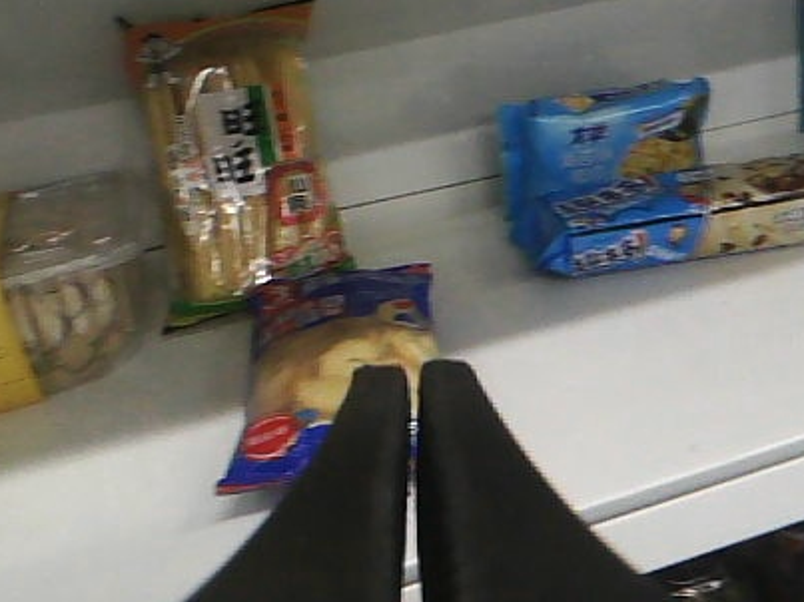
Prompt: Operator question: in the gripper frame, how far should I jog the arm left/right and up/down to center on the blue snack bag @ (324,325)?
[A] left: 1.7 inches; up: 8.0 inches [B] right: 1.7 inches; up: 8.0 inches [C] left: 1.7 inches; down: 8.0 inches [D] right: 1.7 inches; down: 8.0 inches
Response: C

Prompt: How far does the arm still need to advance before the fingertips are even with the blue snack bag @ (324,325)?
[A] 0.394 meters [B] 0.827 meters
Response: A

